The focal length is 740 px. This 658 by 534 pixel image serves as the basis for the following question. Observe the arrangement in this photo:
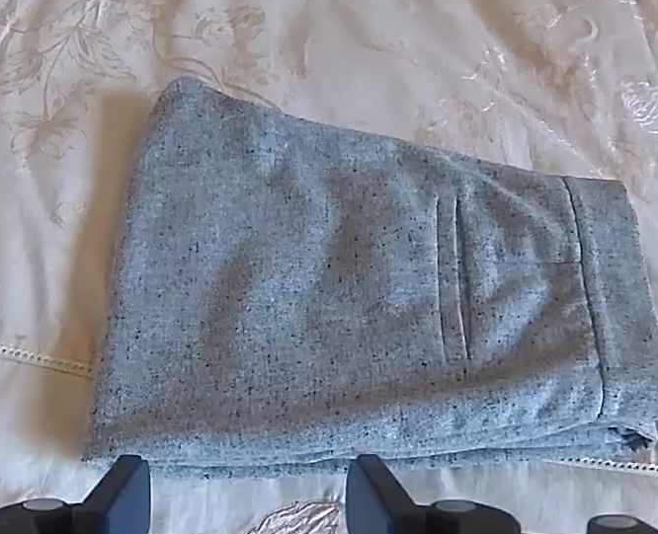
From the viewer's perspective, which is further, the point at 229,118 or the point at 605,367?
the point at 229,118

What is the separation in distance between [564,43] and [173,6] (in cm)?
33.3

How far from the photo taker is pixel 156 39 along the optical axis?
0.57m

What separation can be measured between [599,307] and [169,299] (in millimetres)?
237

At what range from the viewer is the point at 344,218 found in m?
0.43

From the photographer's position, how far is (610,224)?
42.6cm

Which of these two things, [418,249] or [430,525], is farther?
[418,249]

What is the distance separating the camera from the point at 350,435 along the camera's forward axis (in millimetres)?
348

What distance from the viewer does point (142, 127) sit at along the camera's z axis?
0.51 m

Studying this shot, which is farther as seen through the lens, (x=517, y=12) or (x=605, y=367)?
(x=517, y=12)

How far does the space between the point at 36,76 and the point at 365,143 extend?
0.27 metres

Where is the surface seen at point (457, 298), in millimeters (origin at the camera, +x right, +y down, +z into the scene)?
(70, 17, 397)

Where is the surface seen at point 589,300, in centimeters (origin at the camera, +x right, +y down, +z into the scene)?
(14.6, 1.7, 39.8)

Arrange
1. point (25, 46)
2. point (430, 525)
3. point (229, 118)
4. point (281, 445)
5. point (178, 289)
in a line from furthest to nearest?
point (25, 46)
point (229, 118)
point (178, 289)
point (281, 445)
point (430, 525)

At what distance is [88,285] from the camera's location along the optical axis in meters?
0.43

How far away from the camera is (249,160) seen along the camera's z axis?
458 millimetres

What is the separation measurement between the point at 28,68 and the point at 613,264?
0.45 meters

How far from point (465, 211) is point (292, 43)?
0.22 m

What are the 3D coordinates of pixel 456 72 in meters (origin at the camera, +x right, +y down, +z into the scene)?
(0.101, -0.151, 0.559)

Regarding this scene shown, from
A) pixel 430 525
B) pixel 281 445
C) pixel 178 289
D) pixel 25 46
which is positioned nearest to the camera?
pixel 430 525

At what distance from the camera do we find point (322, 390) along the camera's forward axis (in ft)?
1.18

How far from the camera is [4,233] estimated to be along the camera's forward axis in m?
0.45

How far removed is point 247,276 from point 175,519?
13.7 centimetres
